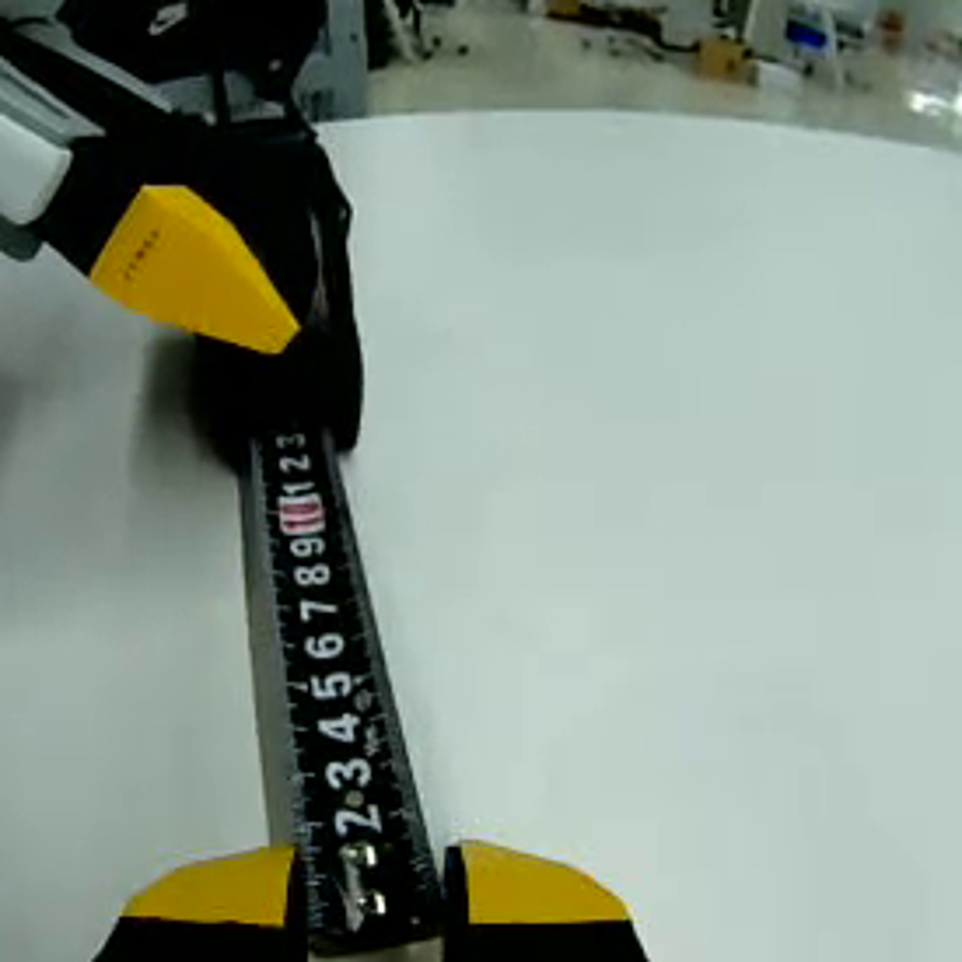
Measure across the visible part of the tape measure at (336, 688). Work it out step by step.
Actual size: about 2.3 cm
Edges: (269, 704), (388, 676)
Apparent size = sqrt((388 - 269)^2 + (704 - 676)^2) = 122 px
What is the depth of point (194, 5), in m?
0.90
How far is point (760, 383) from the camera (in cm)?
25.7
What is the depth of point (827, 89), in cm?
337.3
